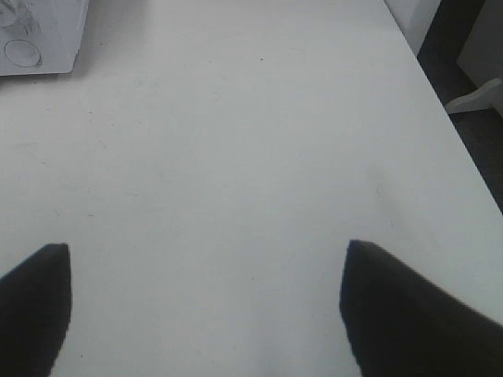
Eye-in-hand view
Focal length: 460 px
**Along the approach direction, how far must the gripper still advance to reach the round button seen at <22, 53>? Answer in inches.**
15.7

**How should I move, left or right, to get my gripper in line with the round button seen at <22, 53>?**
left

